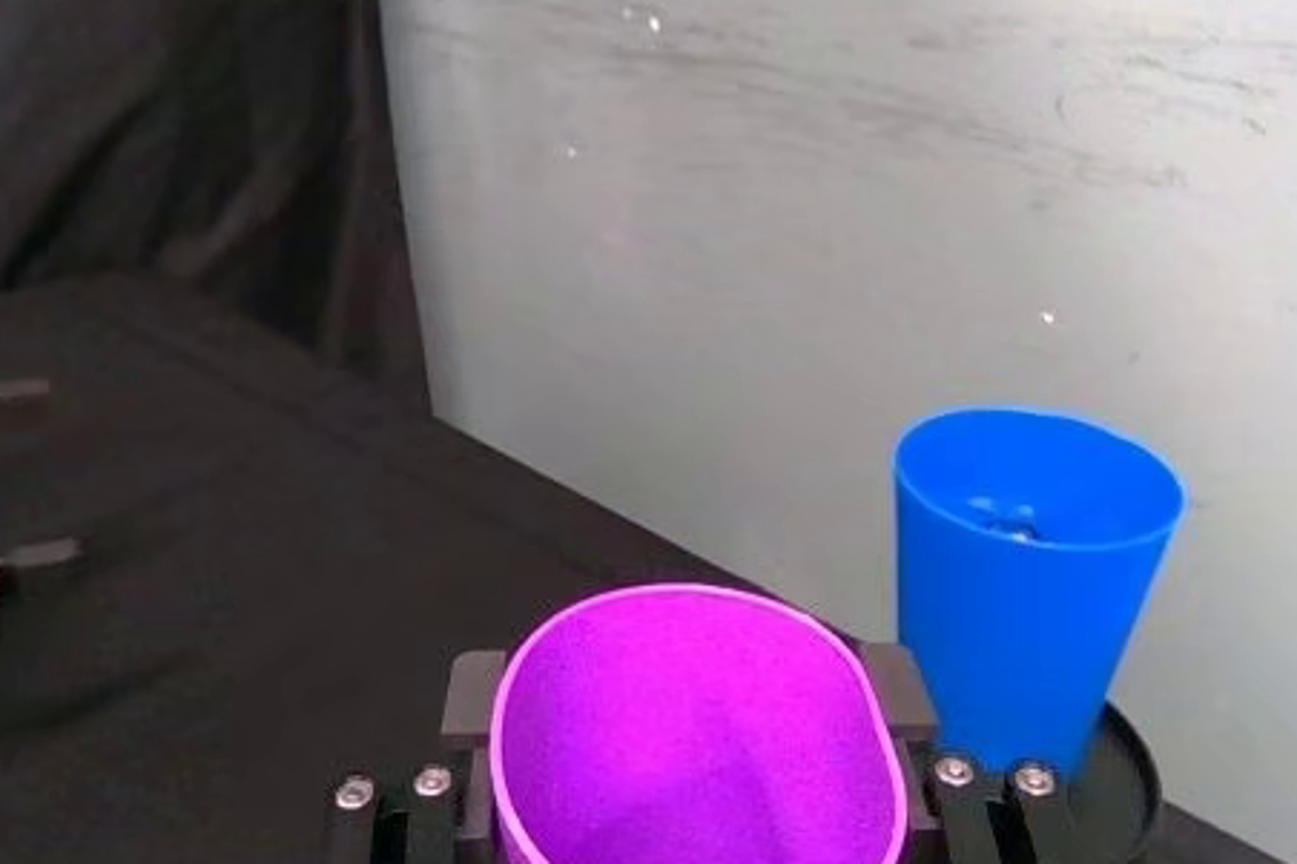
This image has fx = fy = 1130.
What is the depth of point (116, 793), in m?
0.395
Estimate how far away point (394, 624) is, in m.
0.485
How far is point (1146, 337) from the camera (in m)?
0.656
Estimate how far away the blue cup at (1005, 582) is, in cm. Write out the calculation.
Real size: about 5.4 cm
Edge pixels: (896, 537), (1132, 634)
Size in pixels = sqrt((1132 - 896)^2 + (634 - 537)^2) = 255 px
Depth = focal length * real size / size in pixels = 1130 * 5.4 / 255 = 23.9 cm
